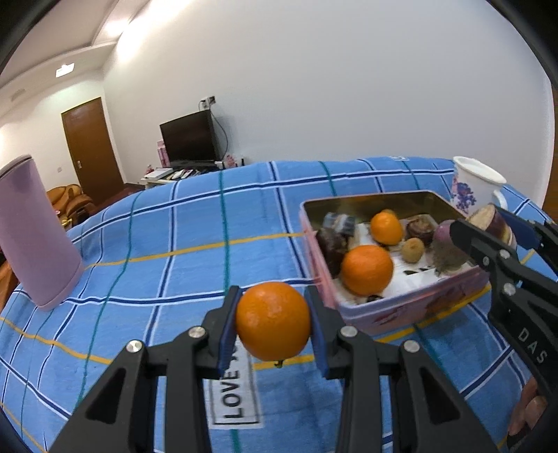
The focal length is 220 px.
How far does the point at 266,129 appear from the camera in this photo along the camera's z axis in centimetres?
137.0

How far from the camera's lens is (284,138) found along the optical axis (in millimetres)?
1332

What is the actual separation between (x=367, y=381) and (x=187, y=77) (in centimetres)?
218.2

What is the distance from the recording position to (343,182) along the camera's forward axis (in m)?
0.290

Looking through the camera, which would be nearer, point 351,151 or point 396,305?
point 396,305

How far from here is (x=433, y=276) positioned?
6.90 inches

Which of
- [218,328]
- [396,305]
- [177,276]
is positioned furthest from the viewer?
[177,276]

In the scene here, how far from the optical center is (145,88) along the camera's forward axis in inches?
69.23

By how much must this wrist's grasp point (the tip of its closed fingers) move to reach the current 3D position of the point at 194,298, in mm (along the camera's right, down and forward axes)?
(-79, 25, 69)

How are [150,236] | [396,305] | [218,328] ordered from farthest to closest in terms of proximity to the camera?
[150,236]
[396,305]
[218,328]

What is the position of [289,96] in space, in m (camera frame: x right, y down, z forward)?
(0.106, -0.900, 1.135)

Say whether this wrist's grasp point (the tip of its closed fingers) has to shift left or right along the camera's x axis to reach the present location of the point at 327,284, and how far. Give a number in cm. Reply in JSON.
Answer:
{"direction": "right", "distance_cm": 3.8}

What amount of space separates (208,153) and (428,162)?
163.7cm

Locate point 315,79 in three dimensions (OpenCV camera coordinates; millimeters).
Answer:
(249, -934, 984)

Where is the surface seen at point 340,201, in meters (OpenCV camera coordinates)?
(0.079, -0.043, 0.241)

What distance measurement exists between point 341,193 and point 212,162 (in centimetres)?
153.9

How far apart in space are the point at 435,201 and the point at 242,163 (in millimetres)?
1391

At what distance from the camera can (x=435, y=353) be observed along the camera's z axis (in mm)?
114

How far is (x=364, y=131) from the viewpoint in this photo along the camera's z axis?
3.343 feet

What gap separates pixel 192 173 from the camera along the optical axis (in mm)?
1692

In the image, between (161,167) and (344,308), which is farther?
(161,167)

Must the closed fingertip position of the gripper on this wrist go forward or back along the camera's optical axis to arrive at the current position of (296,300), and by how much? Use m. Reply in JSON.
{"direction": "back", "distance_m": 0.034}

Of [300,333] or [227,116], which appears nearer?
[300,333]

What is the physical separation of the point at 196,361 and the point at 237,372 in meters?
0.085

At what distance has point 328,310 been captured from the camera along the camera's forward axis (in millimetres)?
93

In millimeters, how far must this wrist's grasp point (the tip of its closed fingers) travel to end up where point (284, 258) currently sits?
105

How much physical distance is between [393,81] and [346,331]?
1.247m
